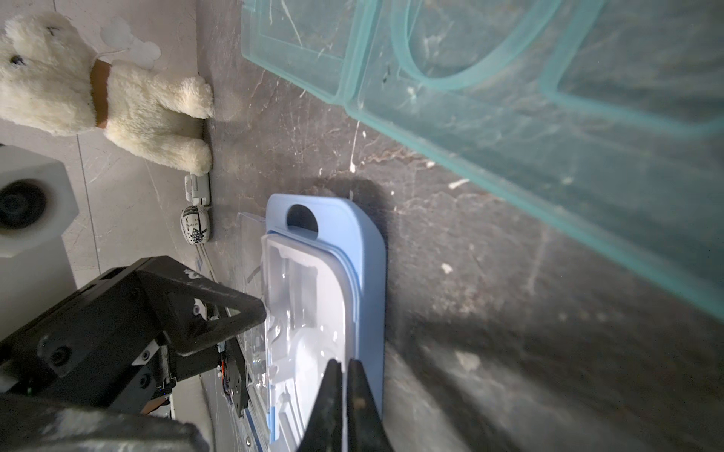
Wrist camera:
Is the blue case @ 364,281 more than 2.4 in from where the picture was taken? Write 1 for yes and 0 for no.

1

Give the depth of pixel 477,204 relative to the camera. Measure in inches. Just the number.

2.9

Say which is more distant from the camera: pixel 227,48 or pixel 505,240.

pixel 227,48

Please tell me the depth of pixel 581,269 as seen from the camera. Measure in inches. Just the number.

2.3

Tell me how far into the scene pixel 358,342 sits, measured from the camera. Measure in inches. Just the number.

3.9

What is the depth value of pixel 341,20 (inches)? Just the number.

4.6

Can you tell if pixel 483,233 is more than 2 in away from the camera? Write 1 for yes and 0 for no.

1

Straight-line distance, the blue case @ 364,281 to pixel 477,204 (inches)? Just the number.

1.8

